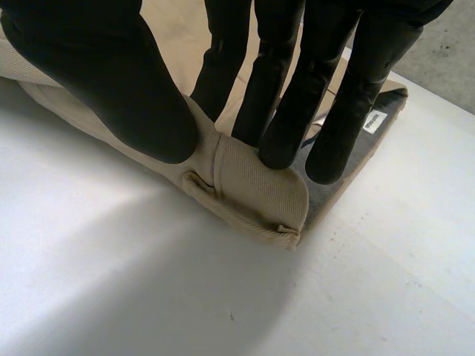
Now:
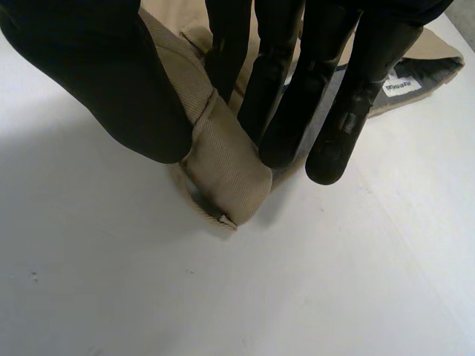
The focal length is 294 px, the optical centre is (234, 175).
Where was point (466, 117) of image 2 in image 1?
[459, 152]
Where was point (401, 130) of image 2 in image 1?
[412, 195]
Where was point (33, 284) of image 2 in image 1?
out of view
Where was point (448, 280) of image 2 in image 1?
out of view
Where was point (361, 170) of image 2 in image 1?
[399, 262]
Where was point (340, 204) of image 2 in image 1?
[398, 319]
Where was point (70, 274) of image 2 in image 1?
out of view
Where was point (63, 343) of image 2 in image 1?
out of view
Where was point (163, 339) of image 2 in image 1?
out of view
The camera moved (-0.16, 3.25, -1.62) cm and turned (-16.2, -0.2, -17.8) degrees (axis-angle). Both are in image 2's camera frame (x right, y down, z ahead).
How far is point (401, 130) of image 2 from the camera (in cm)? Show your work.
Same point in image 1: (412, 195)
Lens distortion: small
With the camera's turn undone = (412, 195) rotated by (16.2, 0.2, 17.8) degrees = (411, 167)
Shift in y = 167 - 130 = 37 px
Pixels from centre = 167 - 175 = -8 px
Depth = (focal length * move down - pixels from centre * move ahead) / shift = (294 * 3.25 - (-8) * (-1.62)) / 37 = (955.5 - 12.96) / 37 = 942.54 / 37 = 25.5 cm
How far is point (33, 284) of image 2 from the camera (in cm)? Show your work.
Same point in image 1: out of view, so can't triangulate
Depth by eye: about 10.2 cm
